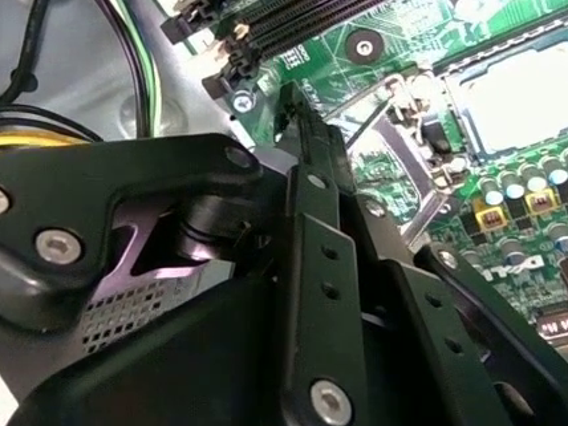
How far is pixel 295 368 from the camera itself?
6.8 cm

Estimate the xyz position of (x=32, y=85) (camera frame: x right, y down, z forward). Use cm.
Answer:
(-9.3, -4.7, 18.8)

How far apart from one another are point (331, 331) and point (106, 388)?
0.032 meters

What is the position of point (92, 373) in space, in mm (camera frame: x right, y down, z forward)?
(-23, 19, 63)

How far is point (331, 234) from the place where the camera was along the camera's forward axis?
100mm

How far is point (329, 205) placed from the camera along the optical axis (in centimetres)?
11.3

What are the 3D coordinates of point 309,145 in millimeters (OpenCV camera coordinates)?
(7, -18, 138)

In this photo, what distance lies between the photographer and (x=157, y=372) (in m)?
0.067

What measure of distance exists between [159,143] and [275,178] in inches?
1.14

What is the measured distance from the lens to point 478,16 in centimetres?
15.3

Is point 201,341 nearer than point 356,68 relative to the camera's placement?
Yes

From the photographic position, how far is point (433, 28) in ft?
0.514

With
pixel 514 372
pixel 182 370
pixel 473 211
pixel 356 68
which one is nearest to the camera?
pixel 182 370

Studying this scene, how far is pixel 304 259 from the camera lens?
89 mm

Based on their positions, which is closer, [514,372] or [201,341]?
[201,341]

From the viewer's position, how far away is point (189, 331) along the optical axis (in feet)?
0.243

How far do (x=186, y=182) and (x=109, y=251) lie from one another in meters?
0.026

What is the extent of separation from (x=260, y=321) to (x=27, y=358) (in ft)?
0.108

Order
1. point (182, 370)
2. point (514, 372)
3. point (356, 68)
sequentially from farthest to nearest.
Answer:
point (356, 68) → point (514, 372) → point (182, 370)

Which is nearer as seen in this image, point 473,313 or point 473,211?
point 473,313

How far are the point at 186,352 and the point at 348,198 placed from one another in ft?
0.214

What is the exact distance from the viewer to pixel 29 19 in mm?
168
